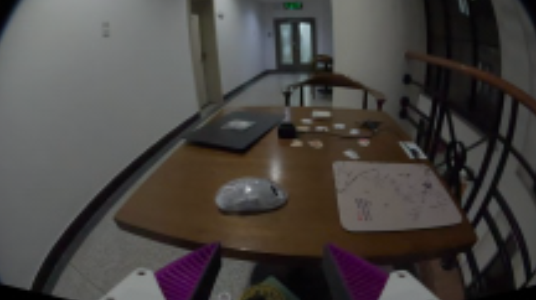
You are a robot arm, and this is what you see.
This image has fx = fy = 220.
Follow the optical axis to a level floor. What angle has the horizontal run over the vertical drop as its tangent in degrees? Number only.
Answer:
63
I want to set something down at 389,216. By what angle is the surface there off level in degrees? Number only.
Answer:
1
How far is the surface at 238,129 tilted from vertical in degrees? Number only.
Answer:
89
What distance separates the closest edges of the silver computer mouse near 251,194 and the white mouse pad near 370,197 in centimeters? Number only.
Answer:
8.9
